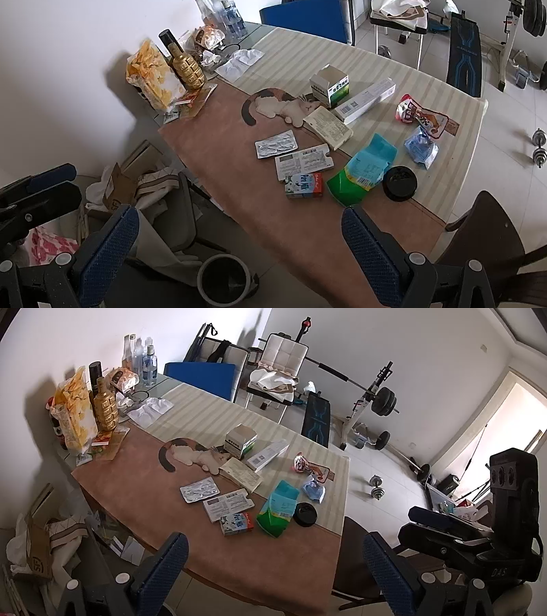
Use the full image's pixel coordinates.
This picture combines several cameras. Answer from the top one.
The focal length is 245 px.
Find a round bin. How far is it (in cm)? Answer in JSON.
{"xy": [225, 279], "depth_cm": 106.5}
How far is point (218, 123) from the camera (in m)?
0.821
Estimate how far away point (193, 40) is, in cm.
107.3
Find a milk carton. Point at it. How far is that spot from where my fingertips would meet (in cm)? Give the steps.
Where the fingertips would meet: at (242, 202), depth ≈ 12.9 cm
Milk carton: at (303, 185), depth ≈ 55.2 cm
Forward = object depth - fingertip depth = 55.2 - 12.9 = 42.3 cm
Right of the fingertips ≈ 14.7 cm
Down from the fingertips ≈ 8.1 cm
Straight-line distance = sqrt(forward^2 + right^2 + down^2) = sqrt(42.3^2 + 14.7^2 + 8.1^2) = 45.5 cm
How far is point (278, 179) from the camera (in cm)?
61.9
